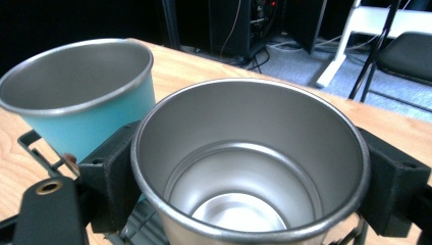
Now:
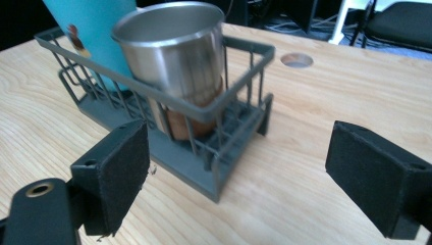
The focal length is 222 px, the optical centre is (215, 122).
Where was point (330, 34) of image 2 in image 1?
[332, 55]
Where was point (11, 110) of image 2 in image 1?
out of view
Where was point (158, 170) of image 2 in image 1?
out of view
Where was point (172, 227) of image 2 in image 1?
out of view
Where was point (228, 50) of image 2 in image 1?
hidden
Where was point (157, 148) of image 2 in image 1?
out of view
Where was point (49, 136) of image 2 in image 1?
out of view
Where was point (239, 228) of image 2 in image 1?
out of view
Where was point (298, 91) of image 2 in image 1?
hidden
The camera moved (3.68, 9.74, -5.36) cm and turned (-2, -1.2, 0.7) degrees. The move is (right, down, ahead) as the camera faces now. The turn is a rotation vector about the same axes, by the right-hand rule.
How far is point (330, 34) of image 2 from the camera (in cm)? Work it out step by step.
In image 1: (332, 55)
Lens distortion: small
With the camera's turn undone = (332, 55) rotated by (2, 1.2, -0.7) degrees = (338, 44)
Disparity in y = 44 - 34 = 10 px
Pixels from centre = 44 - 122 = -78 px
Depth = (focal length × move down - pixels from centre × move ahead) / disparity = (222 × 9.74 - (-78) × (-5.36)) / 10 = (2162.28 - 418.08) / 10 = 1744.2 / 10 = 174.4 cm
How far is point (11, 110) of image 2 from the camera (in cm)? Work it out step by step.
In image 1: out of view, so can't triangulate
Estimated depth ≈ 31.4 cm
